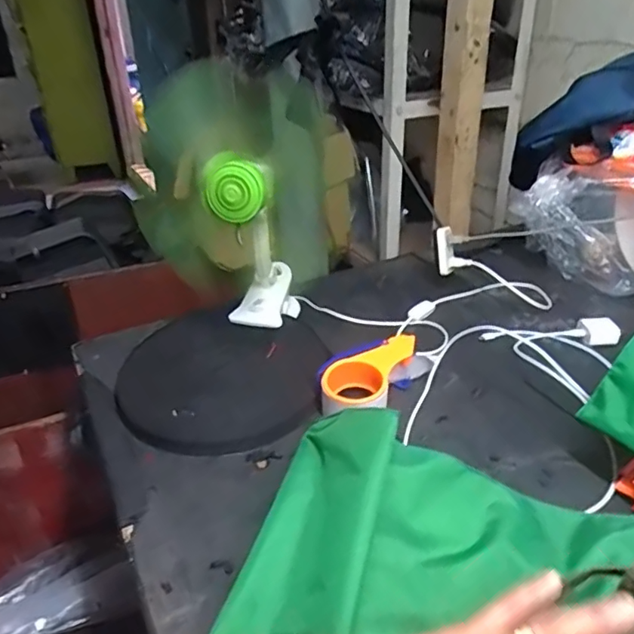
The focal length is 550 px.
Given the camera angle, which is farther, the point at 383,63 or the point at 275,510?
the point at 383,63

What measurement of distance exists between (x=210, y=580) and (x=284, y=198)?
0.931 metres

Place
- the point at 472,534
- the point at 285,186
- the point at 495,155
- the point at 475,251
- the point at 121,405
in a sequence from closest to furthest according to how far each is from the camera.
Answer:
the point at 472,534 < the point at 121,405 < the point at 475,251 < the point at 285,186 < the point at 495,155

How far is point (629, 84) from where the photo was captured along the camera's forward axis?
0.861 m

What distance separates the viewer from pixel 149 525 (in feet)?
1.848

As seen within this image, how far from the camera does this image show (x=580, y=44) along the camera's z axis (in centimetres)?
133.3

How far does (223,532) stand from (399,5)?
114.9 centimetres

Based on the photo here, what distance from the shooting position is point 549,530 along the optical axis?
0.469 m

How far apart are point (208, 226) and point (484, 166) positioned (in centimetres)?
85.7

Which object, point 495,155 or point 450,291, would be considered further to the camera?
point 495,155

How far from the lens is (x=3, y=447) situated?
0.914 meters

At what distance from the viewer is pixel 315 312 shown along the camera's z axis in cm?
90.0

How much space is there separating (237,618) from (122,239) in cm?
137.6

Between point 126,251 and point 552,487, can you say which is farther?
point 126,251

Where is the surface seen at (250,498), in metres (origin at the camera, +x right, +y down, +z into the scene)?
(-0.071, 0.195, 0.587)

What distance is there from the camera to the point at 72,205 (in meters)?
1.606

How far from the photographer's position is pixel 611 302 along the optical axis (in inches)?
37.14

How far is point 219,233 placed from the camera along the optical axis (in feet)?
4.622

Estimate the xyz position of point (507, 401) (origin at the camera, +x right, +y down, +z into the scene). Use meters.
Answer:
(0.249, 0.110, 0.712)

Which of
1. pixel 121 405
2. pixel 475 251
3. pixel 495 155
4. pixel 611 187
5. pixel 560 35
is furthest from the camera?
pixel 495 155

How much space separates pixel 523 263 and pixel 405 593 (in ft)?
2.591

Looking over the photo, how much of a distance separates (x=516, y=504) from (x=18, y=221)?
1507mm

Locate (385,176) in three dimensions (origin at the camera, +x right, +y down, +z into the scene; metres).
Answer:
(0.181, -0.371, 1.447)
